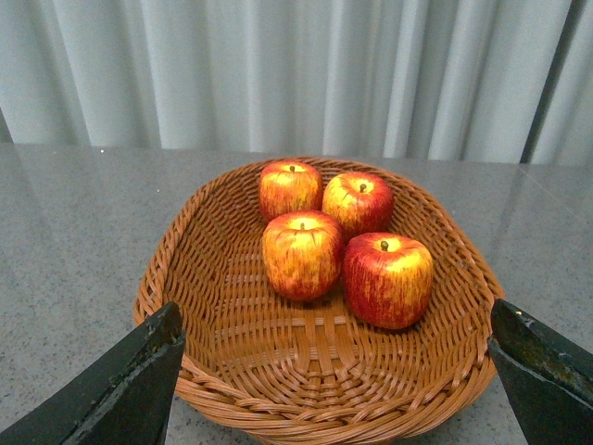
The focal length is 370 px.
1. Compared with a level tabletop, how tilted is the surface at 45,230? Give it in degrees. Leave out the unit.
0
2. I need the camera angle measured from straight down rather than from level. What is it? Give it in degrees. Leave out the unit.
61
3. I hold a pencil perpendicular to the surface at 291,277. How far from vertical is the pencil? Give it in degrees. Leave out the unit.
85
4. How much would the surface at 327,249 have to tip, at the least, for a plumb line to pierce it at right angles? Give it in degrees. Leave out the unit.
56
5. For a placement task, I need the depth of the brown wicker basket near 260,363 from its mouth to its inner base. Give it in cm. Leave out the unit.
5.4
